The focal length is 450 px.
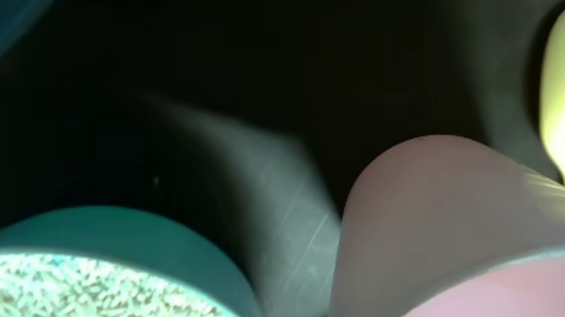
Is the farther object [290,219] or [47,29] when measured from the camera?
[290,219]

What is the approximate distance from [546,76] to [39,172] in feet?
0.512

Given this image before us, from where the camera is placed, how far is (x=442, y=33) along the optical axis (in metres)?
0.131

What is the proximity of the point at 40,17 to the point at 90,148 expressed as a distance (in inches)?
1.46

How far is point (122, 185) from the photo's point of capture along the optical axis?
0.469 feet

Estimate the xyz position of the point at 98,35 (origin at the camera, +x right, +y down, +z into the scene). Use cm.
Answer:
(-4.9, -3.3, 12.9)

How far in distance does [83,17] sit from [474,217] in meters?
0.111

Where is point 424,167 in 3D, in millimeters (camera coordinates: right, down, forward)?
(38, 2, 116)

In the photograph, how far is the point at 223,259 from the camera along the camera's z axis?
142 mm

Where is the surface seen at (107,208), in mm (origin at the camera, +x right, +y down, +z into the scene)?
(-53, 16, 142)

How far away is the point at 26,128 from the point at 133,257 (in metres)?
0.053

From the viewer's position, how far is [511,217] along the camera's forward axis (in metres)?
0.075

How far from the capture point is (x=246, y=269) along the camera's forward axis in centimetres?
15.5

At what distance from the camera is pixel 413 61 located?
0.437 ft

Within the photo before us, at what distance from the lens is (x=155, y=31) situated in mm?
129

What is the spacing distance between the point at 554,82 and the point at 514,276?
0.198ft

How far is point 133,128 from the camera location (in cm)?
13.8

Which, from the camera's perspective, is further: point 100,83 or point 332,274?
point 332,274

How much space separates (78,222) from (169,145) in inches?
1.32

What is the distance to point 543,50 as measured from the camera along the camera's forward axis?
13.3 centimetres
